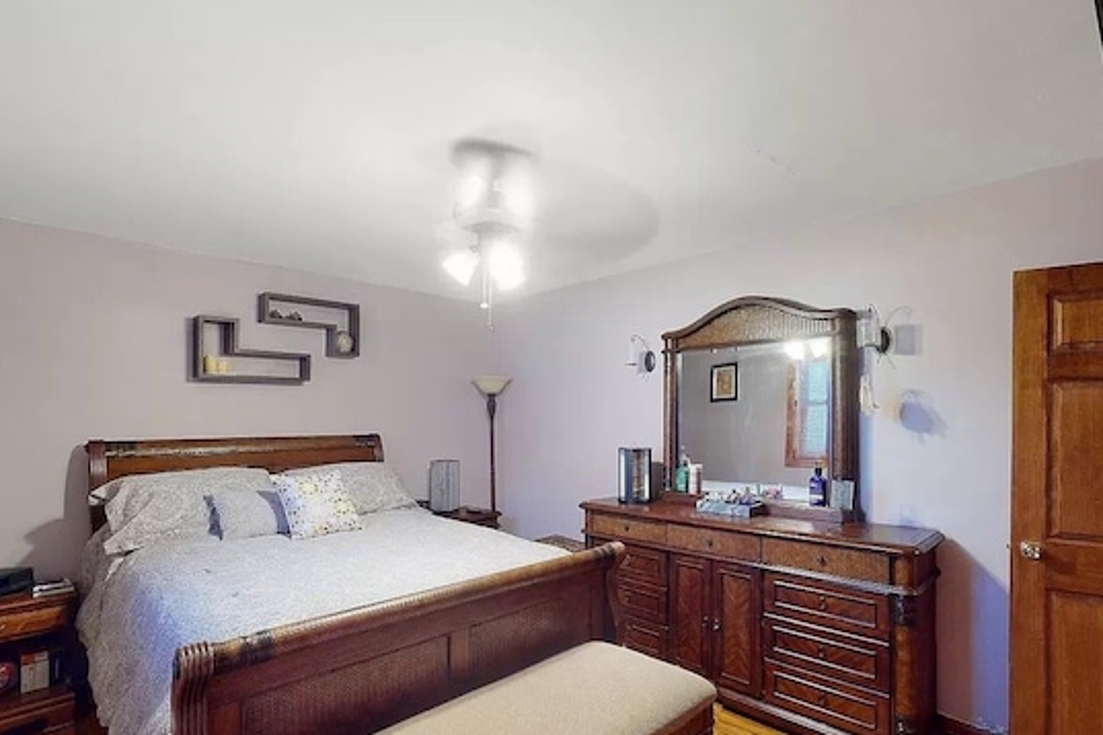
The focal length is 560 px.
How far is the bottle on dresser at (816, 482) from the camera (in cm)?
276.8
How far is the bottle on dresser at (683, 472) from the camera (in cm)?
335.2
